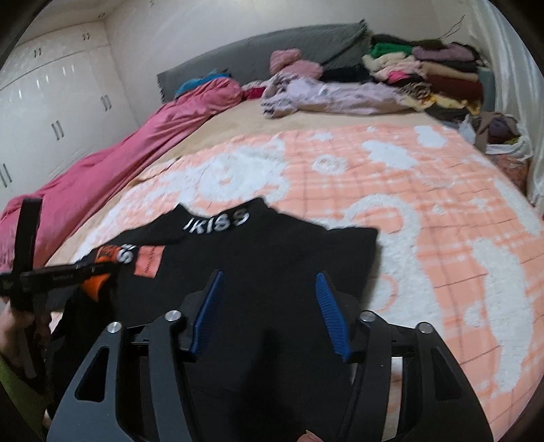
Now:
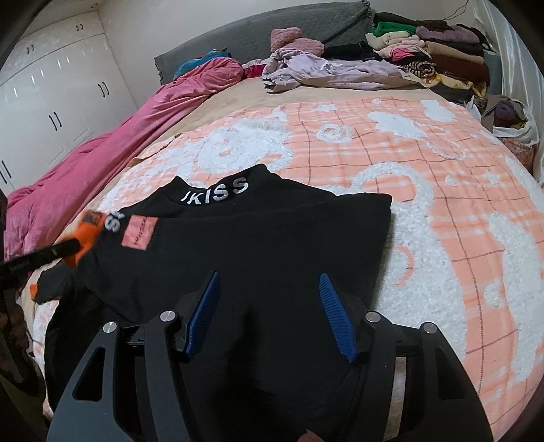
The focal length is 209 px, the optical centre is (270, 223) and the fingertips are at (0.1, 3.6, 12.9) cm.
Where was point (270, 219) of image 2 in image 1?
[268, 250]
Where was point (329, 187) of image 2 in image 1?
[322, 220]
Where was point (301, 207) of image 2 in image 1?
[296, 238]
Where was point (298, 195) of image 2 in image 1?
[293, 228]
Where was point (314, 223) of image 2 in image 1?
[307, 255]
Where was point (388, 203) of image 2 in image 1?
[375, 236]
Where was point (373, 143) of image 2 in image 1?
[365, 175]
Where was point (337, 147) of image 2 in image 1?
[331, 178]
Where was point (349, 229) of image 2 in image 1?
[338, 261]
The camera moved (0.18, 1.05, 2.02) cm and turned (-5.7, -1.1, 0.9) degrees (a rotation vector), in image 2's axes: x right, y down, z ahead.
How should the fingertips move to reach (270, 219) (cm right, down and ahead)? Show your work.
In image 1: (268, 250)
Lens distortion: too large to triangulate
Depth by eye ≈ 18.4 cm
Right of the camera = (x − centre x) × depth ÷ focal length = (270 − 270) × 18.4 ÷ 209 = 0.0 cm
Down from the camera = (y − centre y) × depth ÷ focal length = (219 − 223) × 18.4 ÷ 209 = -0.4 cm
Offset = (right, down, depth) − fingertips = (0.0, -0.4, 18.4) − (0.1, 3.6, 12.9) = (-0.1, -4.0, 5.5) cm
Between the fingers? no
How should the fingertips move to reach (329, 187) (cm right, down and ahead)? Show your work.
In image 1: (322, 220)
Lens distortion: too large to triangulate
Depth by eye ≈ 22.1 cm
Right of the camera ≈ 6.5 cm
Down from the camera ≈ -3.9 cm
Offset = (right, down, depth) − fingertips = (6.5, -3.9, 22.1) − (0.1, 3.6, 12.9) = (6.4, -7.5, 9.2) cm
Between the fingers? no
